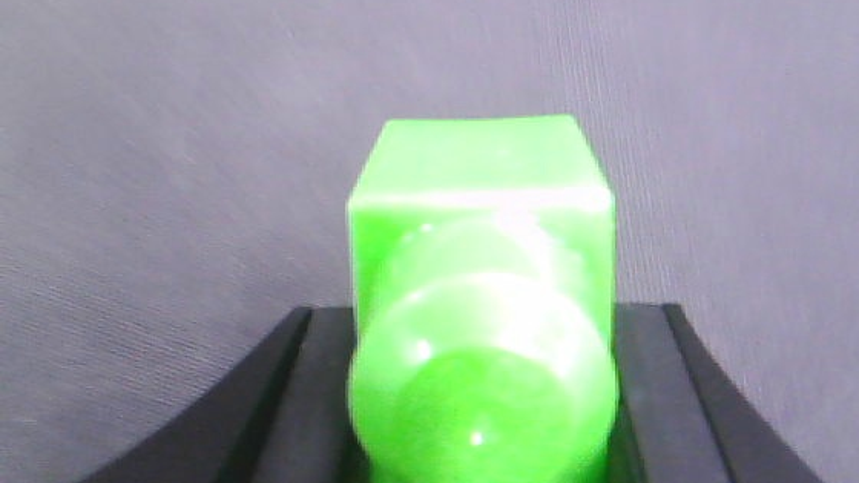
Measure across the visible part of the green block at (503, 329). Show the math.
Physical size ≈ 2.8 cm
Endpoints: (359, 331), (610, 329)
Size in pixels = sqrt((610 - 359)^2 + (331 - 329)^2) = 251 px
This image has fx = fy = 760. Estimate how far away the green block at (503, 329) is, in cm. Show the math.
Depth = focal length * physical size / size in pixels = 760 * 2.8 / 251 = 8.5 cm
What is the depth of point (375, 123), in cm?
31.5
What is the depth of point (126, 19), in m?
0.327
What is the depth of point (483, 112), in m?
0.326
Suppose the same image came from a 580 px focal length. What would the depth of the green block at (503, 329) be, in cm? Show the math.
Depth = focal length * physical size / size in pixels = 580 * 2.8 / 251 = 6.5 cm
